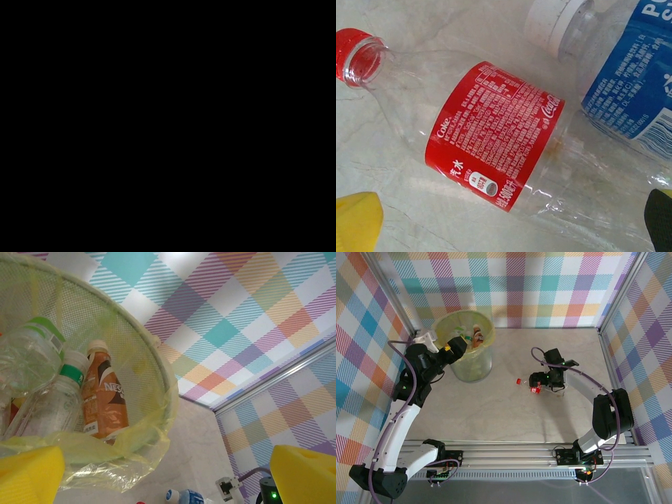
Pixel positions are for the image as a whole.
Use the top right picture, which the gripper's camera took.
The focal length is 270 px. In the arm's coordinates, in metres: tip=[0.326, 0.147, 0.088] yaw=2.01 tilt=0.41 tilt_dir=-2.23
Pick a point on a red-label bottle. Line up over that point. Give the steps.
Red-label bottle: at (492, 138)
Going straight down, the gripper lands at: (521, 186)
Gap right in the image: about -0.012 m
Gap up in the image: about 0.020 m
Image right, in the arm's axes = (cos(yaw), sin(yaw)) = (cos(2.01), sin(2.01)) = (-0.425, 0.905)
Image up, in the arm's axes = (-sin(yaw), cos(yaw)) = (-0.905, -0.425)
Move = gap right * image right + gap up * image up = -0.012 * (-0.425, 0.905) + 0.020 * (-0.905, -0.425) = (-0.013, -0.019) m
Target = tip + move = (0.326, 0.147) + (-0.013, -0.019) = (0.313, 0.128) m
Length of the move = sqrt((-0.013)^2 + (-0.019)^2) = 0.023 m
Already lined up (within 0.02 m)? 0.023 >= 0.02, so no
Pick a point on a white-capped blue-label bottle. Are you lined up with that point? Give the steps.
White-capped blue-label bottle: at (649, 83)
Going straight down, the gripper lands at: (521, 186)
Gap right in the image: about 0.047 m
Gap up in the image: about 0.041 m
Image right, in the arm's axes = (cos(yaw), sin(yaw)) = (cos(2.01), sin(2.01)) = (-0.425, 0.905)
Image up, in the arm's axes = (-sin(yaw), cos(yaw)) = (-0.905, -0.425)
Move = gap right * image right + gap up * image up = 0.047 * (-0.425, 0.905) + 0.041 * (-0.905, -0.425) = (-0.057, 0.025) m
Target = tip + move = (0.326, 0.147) + (-0.057, 0.025) = (0.269, 0.172) m
Length of the move = sqrt((-0.057)^2 + 0.025^2) = 0.062 m
Lined up (within 0.02 m)? 0.062 >= 0.02, so no
